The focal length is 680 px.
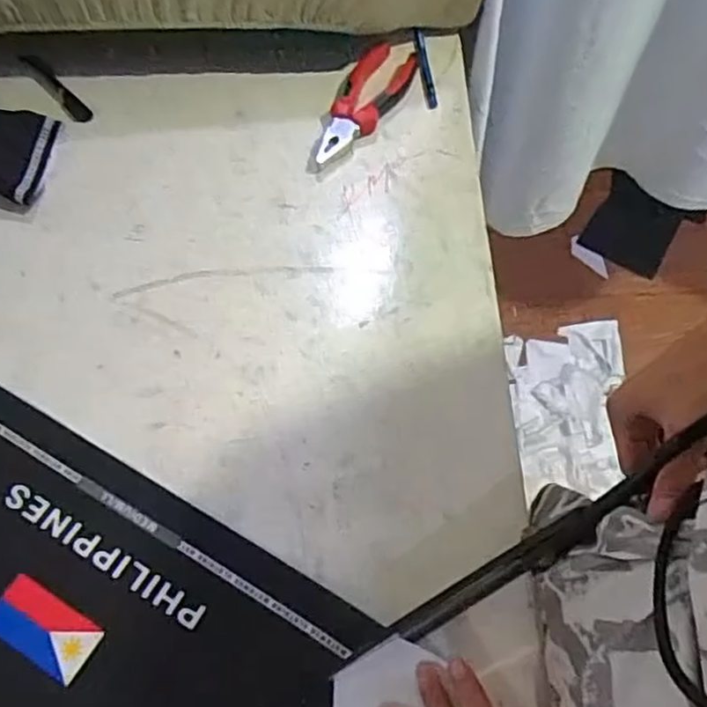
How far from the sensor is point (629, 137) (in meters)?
0.94

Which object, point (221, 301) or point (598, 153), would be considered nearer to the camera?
point (221, 301)

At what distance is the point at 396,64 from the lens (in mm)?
672

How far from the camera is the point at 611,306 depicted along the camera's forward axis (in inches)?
59.77

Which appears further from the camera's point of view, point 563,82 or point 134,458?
point 563,82

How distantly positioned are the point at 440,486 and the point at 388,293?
16.4cm

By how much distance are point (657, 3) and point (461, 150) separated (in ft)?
1.31

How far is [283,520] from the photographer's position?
466mm

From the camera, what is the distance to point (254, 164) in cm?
63.2

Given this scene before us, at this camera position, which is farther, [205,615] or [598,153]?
[598,153]

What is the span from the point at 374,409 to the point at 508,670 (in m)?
0.19

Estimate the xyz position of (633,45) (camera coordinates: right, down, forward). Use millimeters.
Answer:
(343, -377, 840)

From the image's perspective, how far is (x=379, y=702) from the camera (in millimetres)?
409

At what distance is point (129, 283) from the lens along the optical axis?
1.892 feet

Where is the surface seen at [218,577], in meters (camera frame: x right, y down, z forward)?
(-0.089, 0.148, 0.450)

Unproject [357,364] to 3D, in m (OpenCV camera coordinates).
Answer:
(0.003, 0.008, 0.520)

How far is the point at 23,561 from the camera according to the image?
0.47m

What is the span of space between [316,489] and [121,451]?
0.489ft

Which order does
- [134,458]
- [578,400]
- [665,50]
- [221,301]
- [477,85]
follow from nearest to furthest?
[134,458] → [221,301] → [477,85] → [665,50] → [578,400]

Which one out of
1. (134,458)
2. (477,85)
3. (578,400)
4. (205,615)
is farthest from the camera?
(578,400)

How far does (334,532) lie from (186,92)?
19.01 inches

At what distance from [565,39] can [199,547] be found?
695mm

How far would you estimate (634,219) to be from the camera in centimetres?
167.3
